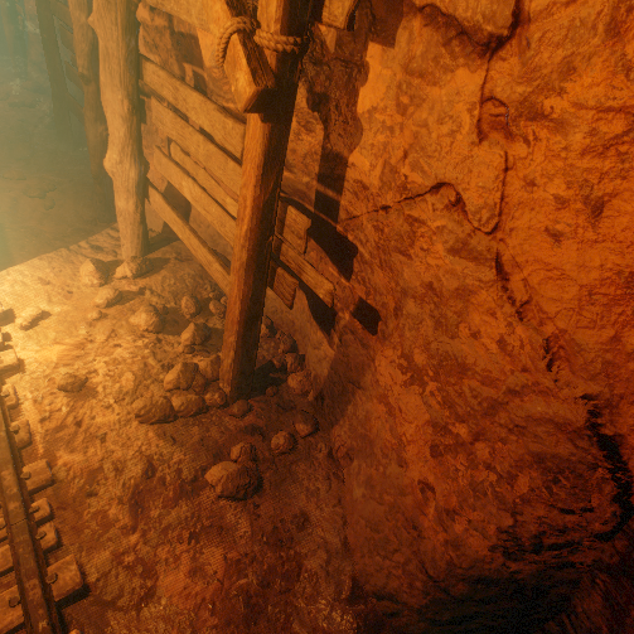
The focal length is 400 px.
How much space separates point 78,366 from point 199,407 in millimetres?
1281

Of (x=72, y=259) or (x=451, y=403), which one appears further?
(x=72, y=259)

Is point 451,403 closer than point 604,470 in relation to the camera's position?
No

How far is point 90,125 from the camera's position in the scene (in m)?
4.85

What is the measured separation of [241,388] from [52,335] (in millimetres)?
2114

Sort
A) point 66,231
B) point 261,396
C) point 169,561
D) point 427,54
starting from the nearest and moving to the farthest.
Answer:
point 427,54 < point 169,561 < point 261,396 < point 66,231

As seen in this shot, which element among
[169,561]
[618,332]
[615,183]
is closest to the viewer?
[615,183]

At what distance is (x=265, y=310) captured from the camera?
4733mm

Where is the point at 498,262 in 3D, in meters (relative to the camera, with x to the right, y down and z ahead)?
(0.90, -0.28, 2.04)

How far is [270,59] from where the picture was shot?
76.7 inches

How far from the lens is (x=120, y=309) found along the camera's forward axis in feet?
14.7

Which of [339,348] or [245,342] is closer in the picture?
[245,342]

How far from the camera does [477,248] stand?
2108mm

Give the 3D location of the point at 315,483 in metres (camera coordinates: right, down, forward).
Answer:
(-0.02, 1.35, 3.39)

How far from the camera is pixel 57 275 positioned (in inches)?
182

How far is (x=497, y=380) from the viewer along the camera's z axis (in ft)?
7.15

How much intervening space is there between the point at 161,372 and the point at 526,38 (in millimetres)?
3620

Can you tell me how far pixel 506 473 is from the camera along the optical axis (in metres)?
2.19

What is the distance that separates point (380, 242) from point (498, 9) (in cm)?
142

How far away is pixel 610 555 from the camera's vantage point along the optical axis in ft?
6.52

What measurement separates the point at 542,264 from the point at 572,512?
1.16 meters

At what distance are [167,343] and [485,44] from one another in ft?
12.1

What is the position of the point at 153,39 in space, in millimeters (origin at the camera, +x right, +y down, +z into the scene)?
(-1824, -3083, 4213)
